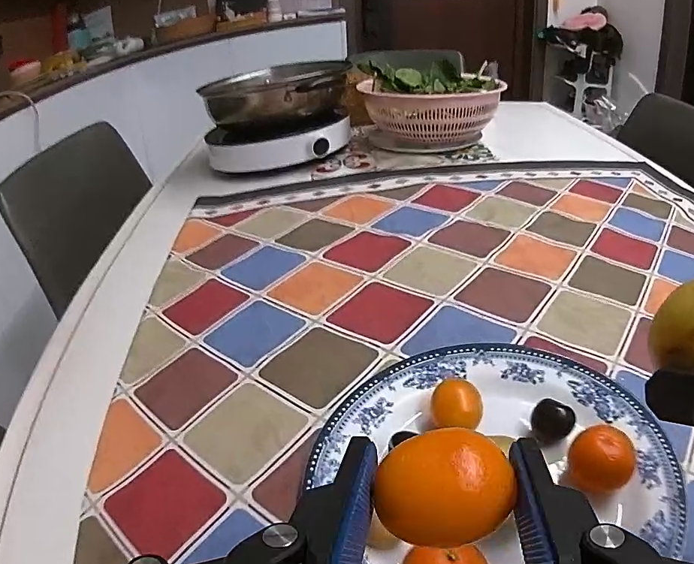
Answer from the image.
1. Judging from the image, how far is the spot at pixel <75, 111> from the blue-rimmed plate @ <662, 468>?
approx 160 centimetres
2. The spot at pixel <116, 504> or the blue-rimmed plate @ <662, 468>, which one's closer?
Should be the blue-rimmed plate @ <662, 468>.
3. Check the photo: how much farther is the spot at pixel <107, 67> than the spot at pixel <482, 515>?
The gap is 136 centimetres.
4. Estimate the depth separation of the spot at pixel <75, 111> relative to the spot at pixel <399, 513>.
About 111 centimetres further away.
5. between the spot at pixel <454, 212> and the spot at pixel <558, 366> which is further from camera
Looks like the spot at pixel <454, 212>.
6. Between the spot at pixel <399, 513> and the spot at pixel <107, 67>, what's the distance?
Close to 187 centimetres.
